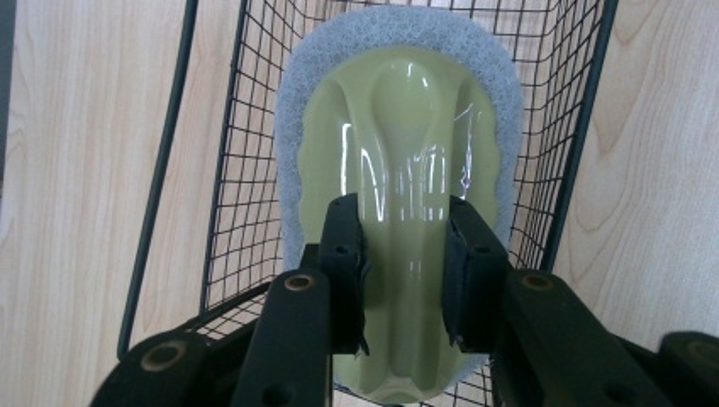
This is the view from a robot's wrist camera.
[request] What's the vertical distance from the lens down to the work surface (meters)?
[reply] Around 0.222 m.
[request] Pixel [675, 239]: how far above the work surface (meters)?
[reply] Around 0.000 m.
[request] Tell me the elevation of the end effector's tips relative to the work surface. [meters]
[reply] Around 0.112 m.
